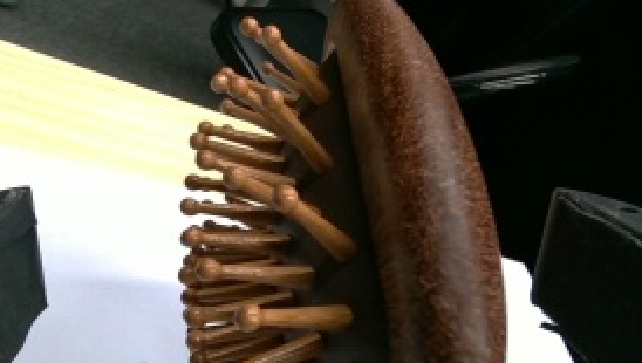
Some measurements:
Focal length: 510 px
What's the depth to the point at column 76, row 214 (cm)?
24.9 cm
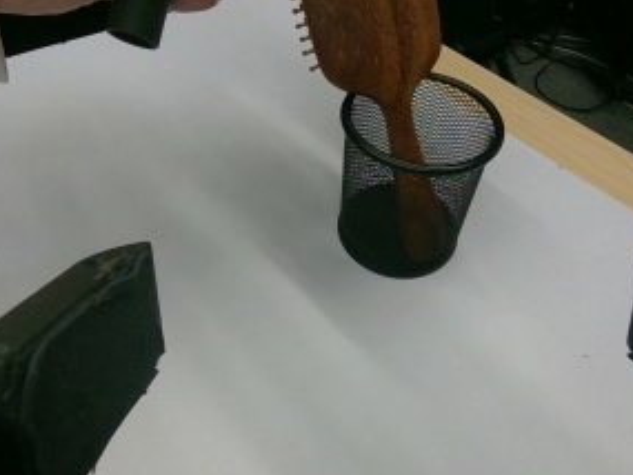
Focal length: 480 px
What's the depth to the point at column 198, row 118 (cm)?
40.6 cm
